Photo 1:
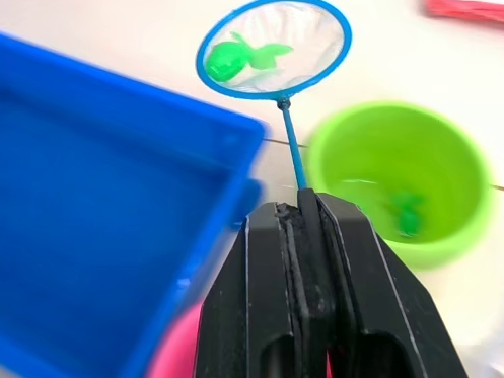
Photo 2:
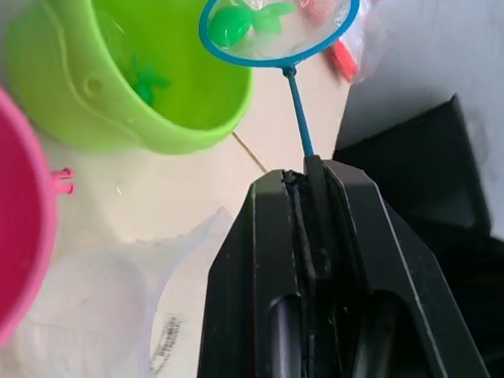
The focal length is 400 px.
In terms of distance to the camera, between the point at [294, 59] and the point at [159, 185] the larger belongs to the point at [159, 185].
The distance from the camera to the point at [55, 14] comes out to 16 cm.
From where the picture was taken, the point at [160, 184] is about 27 cm away.
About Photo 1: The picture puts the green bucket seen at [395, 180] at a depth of 28 cm.
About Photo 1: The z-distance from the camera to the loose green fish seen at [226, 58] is 21 cm.
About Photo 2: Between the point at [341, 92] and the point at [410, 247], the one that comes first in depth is the point at [410, 247].
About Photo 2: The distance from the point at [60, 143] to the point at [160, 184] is 7 cm.
